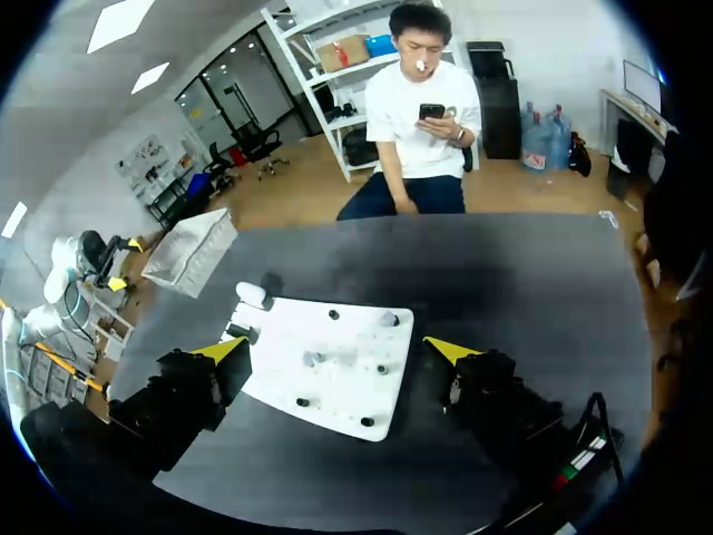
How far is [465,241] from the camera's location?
0.313 metres

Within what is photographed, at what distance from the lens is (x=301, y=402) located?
9.15 inches

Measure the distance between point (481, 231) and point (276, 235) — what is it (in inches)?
16.09

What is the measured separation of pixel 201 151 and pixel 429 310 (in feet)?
18.102

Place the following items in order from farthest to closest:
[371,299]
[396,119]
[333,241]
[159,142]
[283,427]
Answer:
1. [159,142]
2. [396,119]
3. [333,241]
4. [371,299]
5. [283,427]

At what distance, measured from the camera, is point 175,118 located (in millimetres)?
3347

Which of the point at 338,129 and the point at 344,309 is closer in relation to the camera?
the point at 344,309

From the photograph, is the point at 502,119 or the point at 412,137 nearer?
the point at 412,137

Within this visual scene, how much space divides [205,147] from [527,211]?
564.0 cm

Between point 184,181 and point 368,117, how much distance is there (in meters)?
4.489

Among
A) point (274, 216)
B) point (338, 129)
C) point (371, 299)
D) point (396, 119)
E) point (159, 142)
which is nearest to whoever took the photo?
point (371, 299)

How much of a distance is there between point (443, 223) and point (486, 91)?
1774 millimetres

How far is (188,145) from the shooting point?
3.778m

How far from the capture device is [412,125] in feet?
2.526

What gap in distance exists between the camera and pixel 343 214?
92.6 cm

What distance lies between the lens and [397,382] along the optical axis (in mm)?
222

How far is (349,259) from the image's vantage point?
379 millimetres

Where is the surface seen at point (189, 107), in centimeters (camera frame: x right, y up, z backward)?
(-324.7, 322.4, -341.6)

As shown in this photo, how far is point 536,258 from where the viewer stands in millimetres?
245

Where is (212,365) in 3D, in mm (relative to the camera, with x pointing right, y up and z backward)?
(-46, -37, -68)

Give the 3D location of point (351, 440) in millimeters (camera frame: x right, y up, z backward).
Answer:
(9, -194, -198)

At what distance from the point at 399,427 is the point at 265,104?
5.277 metres
